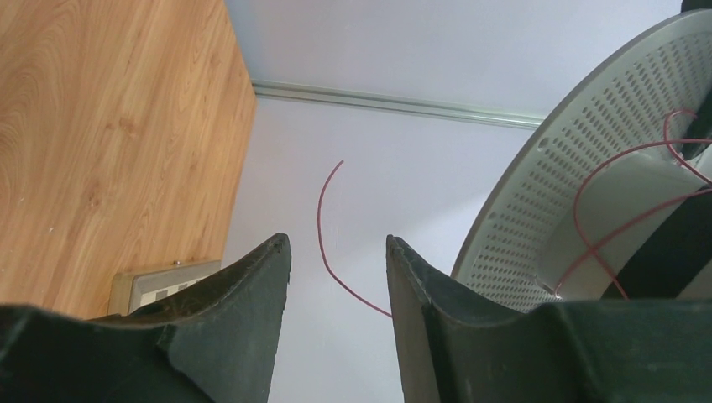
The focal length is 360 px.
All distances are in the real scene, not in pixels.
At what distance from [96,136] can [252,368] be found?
1.171 feet

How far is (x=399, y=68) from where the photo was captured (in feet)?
2.60

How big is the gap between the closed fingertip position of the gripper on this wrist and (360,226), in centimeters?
66.1

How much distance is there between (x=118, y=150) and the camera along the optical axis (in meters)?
0.39

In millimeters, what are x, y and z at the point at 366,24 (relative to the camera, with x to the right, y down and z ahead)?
(27, -333, 685)

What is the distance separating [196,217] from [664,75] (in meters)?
0.60

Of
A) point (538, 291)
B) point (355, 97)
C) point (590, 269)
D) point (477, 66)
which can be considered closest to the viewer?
point (590, 269)

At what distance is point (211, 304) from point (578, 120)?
13.0 centimetres

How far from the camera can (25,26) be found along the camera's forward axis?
26.4cm

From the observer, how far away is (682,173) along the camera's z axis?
14.8 cm

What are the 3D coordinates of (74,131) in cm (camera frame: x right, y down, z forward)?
(-25.0, -6.1, 32.0)

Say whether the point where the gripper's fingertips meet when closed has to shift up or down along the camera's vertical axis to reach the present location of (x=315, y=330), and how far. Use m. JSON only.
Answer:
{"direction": "down", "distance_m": 0.247}

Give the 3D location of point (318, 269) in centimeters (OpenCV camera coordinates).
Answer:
(-7.2, 15.0, 77.0)

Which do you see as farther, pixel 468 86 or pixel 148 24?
pixel 468 86

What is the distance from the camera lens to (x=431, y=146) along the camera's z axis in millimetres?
886

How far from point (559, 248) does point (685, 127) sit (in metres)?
0.09

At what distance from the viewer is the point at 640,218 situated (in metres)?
0.14

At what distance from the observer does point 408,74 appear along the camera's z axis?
81.0 centimetres

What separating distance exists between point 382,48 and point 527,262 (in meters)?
0.67

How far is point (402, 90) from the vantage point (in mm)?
865

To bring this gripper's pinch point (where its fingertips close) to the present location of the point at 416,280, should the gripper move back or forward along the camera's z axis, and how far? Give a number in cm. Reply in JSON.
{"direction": "back", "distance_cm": 5.7}

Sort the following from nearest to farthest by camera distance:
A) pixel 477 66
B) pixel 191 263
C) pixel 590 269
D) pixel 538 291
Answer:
pixel 590 269
pixel 538 291
pixel 191 263
pixel 477 66

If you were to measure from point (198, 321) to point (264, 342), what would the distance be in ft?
0.14

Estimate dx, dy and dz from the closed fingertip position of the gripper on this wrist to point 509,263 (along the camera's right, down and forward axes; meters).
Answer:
(0.073, 0.009, 0.005)

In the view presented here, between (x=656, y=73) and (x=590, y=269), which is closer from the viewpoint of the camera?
(x=656, y=73)

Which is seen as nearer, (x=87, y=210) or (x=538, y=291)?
(x=538, y=291)

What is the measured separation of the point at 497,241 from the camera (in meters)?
0.14
